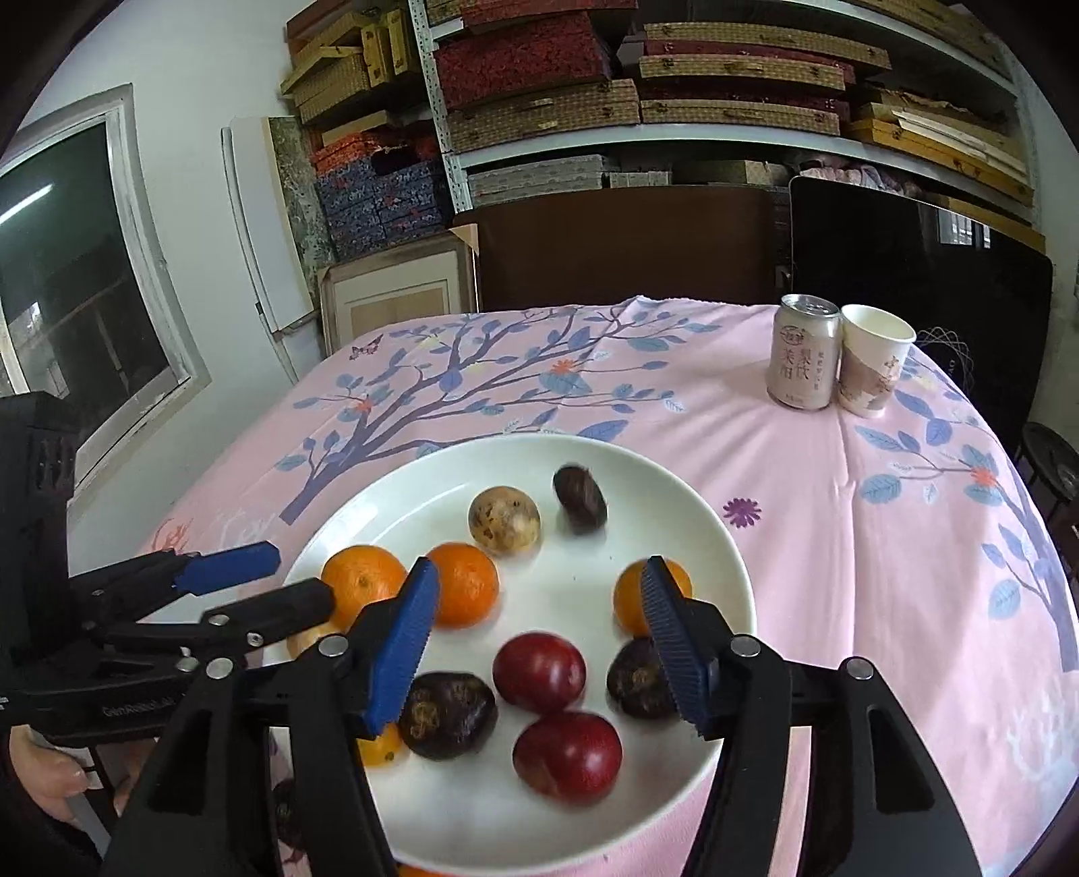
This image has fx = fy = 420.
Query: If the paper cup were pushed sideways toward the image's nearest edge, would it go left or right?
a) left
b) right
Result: b) right
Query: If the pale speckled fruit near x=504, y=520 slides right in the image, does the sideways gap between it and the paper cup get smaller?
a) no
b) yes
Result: b) yes
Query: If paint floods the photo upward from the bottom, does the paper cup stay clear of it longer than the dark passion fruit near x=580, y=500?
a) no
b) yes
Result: b) yes
